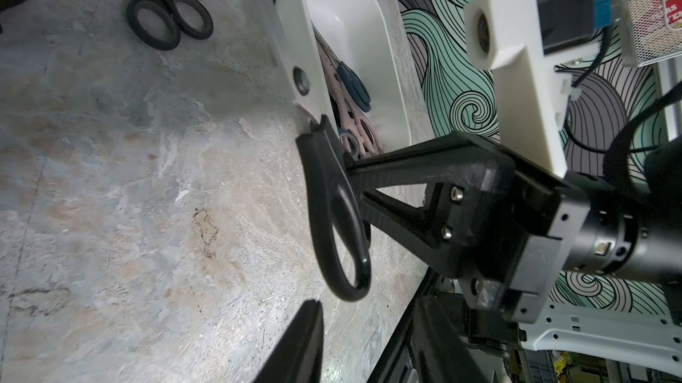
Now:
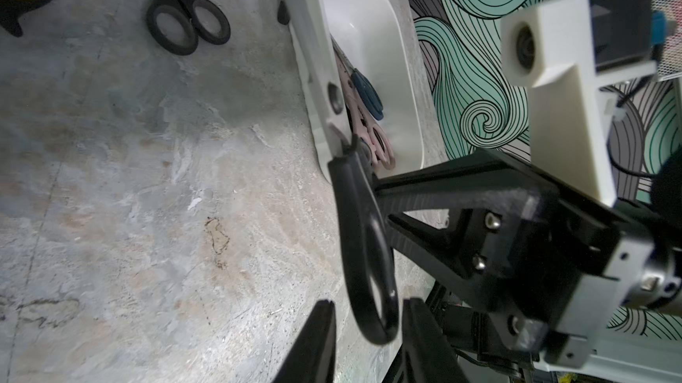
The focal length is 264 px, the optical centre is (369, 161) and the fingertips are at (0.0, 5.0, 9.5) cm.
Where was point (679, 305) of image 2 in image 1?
[632, 269]
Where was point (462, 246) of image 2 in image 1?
[434, 221]
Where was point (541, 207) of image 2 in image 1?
[498, 179]
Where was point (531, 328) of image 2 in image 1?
[489, 287]
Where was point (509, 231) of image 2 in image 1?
[471, 202]
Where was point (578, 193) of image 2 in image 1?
[534, 166]
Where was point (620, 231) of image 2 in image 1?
[561, 195]
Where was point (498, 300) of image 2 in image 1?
[463, 266]
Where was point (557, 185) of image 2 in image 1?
[515, 159]
